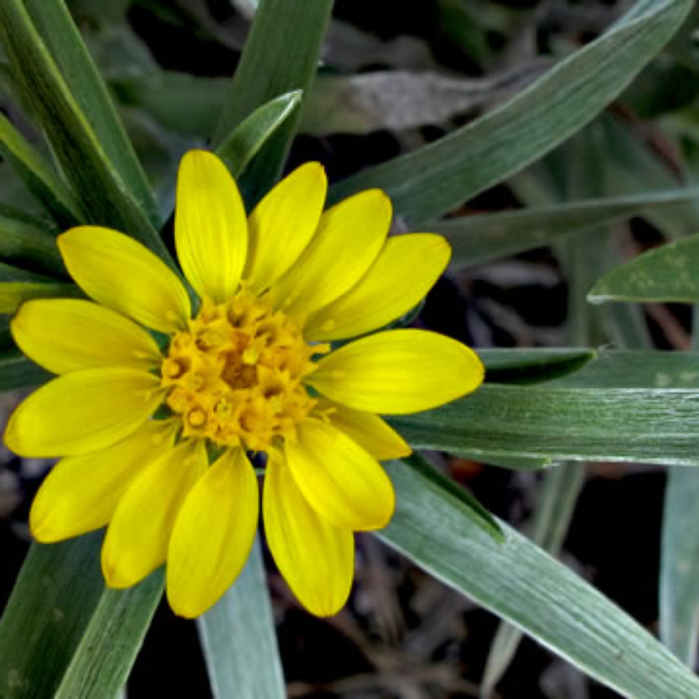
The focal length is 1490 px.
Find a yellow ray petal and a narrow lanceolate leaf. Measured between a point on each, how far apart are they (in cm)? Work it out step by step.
Yellow ray petal: pixel (399, 371), depth ≈ 11.7 cm
Narrow lanceolate leaf: pixel (554, 610), depth ≈ 12.8 cm
Gap across the image ≈ 2.5 cm
Depth gap = 12.8 − 11.7 = 1.1 cm
Straight-line distance = √(gap across the image² + depth gap²) = √(2.5² + 1.1²) = 2.7 cm
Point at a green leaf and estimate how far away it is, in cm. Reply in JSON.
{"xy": [554, 224], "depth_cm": 15.6}
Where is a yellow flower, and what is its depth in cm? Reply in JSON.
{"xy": [235, 385], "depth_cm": 12.1}
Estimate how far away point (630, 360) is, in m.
0.134
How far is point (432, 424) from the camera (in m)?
0.122
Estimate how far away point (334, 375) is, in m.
0.121
